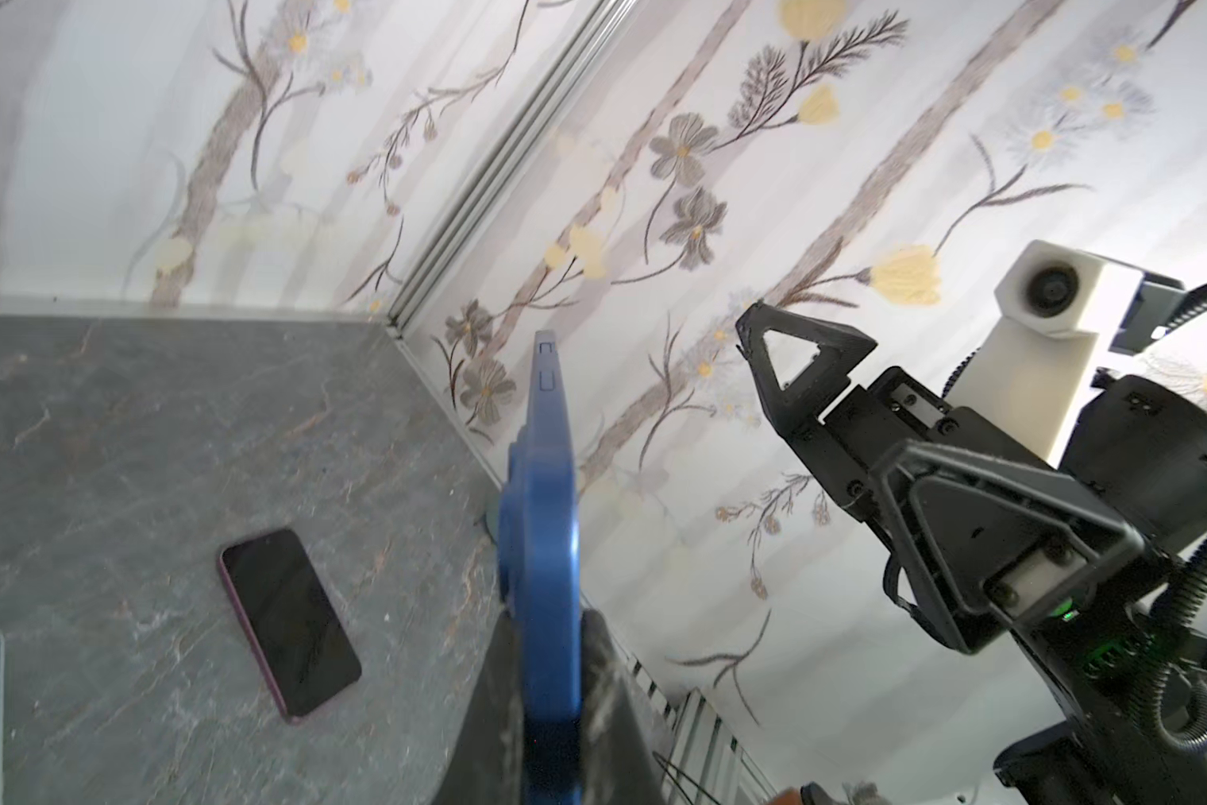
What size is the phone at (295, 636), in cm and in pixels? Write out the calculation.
Actual size ≈ 14.3 cm
Opposite edges: (251, 539), (326, 701)
Size in the image = √((326 - 251)² + (701 - 539)²) = 179 px
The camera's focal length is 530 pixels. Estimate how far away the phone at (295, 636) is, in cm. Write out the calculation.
Depth = focal length · actual size / size in the image = 530 · 14.3 / 179 = 42.3 cm
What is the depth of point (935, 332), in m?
0.638
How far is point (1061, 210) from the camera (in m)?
0.587
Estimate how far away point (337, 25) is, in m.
0.571
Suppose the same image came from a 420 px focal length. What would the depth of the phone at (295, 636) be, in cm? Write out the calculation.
Depth = focal length · actual size / size in the image = 420 · 14.3 / 179 = 33.6 cm
